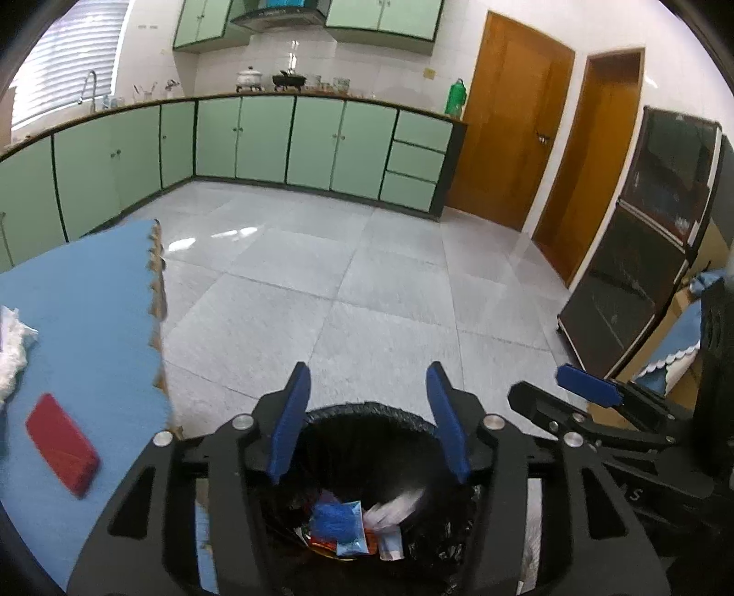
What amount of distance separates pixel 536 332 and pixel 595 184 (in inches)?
64.85

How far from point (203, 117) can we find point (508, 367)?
8.835 ft

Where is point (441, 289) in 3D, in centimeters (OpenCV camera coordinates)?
(32.7, -5.0, 128.1)

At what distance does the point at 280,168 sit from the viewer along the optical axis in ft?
6.28

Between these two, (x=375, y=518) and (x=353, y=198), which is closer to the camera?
(x=375, y=518)

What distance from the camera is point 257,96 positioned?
1570mm

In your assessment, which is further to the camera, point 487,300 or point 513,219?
point 513,219

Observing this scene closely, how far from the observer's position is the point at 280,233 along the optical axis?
4.689 ft

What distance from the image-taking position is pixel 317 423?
1.185 feet

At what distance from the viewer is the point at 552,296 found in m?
1.50

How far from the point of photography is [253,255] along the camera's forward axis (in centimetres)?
121.5

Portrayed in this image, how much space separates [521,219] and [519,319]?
168.2 centimetres

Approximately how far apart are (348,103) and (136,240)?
184.4 cm

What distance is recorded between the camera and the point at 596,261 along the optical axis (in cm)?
100.4

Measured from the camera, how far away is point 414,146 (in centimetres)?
171.1

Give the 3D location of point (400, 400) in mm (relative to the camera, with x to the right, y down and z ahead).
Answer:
(85, 286, 772)

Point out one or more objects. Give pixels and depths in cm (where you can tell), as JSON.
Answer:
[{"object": "grey tiled floor", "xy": [367, 284], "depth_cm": 119.6}, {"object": "blue desk", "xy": [92, 298]}, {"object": "red packet", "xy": [62, 444]}]

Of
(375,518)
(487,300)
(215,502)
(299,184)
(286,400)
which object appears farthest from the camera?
(299,184)
